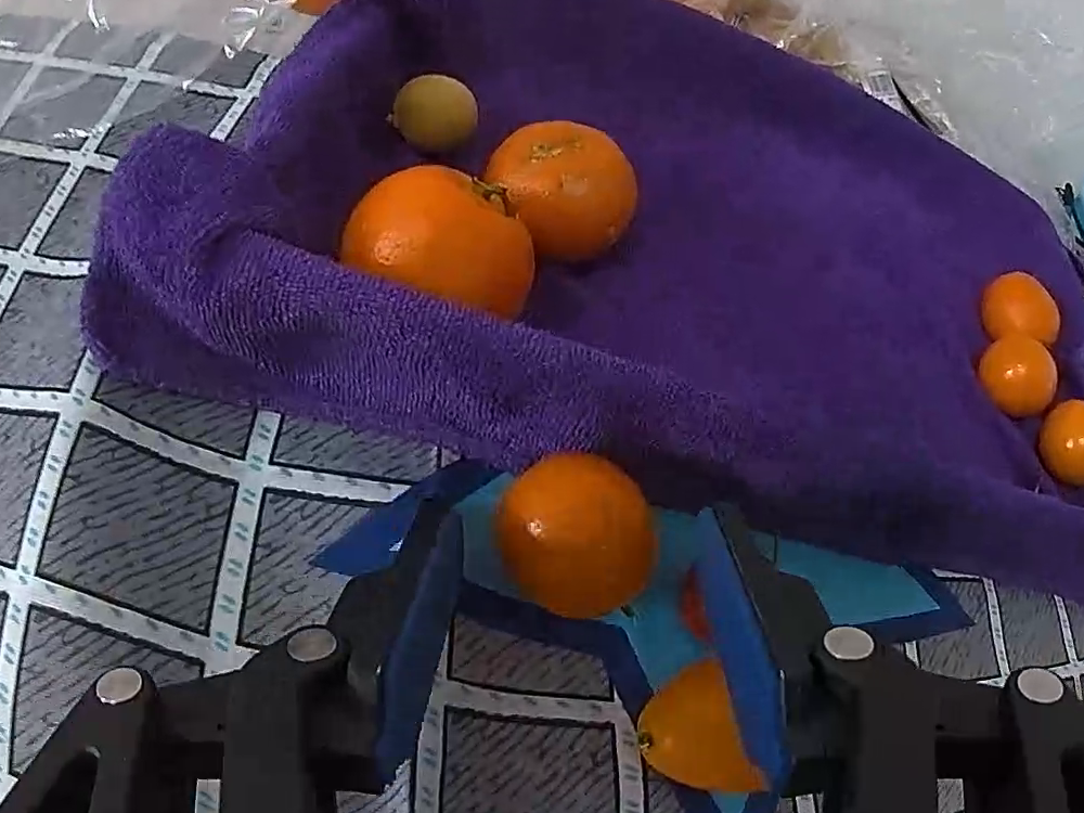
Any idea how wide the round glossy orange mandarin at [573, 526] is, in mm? 29 millimetres
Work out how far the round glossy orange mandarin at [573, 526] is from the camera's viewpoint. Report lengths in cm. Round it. 12 centimetres
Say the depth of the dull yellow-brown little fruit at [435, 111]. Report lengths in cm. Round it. 18 centimetres
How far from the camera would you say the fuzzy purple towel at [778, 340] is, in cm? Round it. 20 centimetres
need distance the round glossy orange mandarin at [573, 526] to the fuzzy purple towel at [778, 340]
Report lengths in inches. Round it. 4 inches
